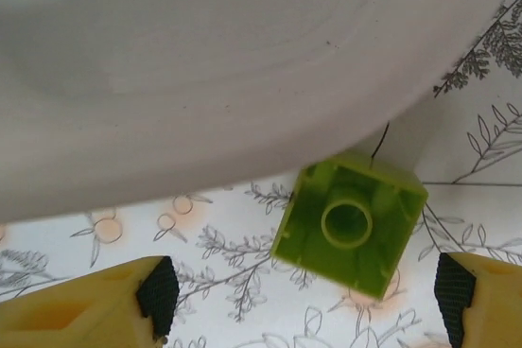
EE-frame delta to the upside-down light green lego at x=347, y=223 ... 0.4 inches right, then 0.2 inches up, then 0.4 inches forward
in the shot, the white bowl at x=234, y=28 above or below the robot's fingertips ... above
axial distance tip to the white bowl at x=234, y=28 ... 1.8 inches
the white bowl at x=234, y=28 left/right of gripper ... left
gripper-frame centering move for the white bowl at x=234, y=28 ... 0.8 inches left, then 2.1 inches up
